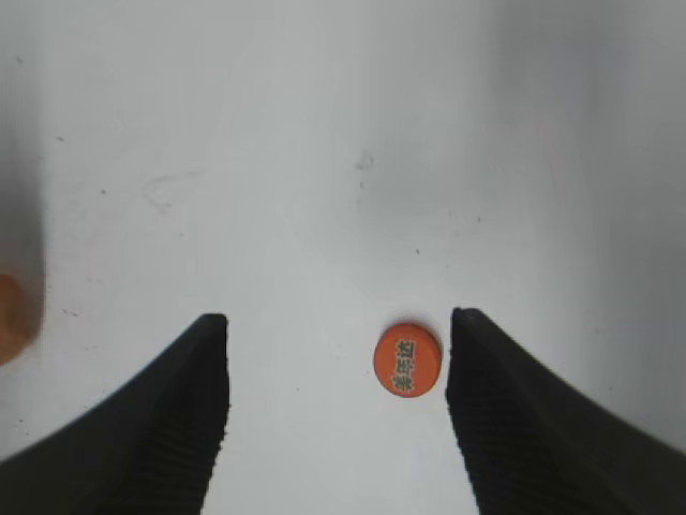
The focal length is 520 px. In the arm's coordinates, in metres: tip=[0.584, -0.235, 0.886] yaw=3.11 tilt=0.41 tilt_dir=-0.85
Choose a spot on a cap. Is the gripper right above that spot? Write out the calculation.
Cap: pixel (407, 358)
Where the gripper would land: (409, 263)
Gap right in the picture ≈ 0.000 m
Gap up in the picture ≈ -0.043 m
Picture right, in the arm's axes = (cos(yaw), sin(yaw)) = (cos(3.11), sin(3.11)) = (-1.000, 0.032)
Picture up, in the arm's axes = (-sin(yaw), cos(yaw)) = (-0.032, -1.000)
Move = gap right × picture right + gap up × picture up = 0.000 × (-1.000, 0.032) + (-0.043) × (-0.032, -1.000) = (0.001, 0.043) m
New position = tip + move = (0.584, -0.235) + (0.001, 0.043) = (0.585, -0.192) m
Distance to move = √(0.001² + 0.043²) = 0.043 m
Lined up (within 0.02 m)? 0.043 ≥ 0.02, so no
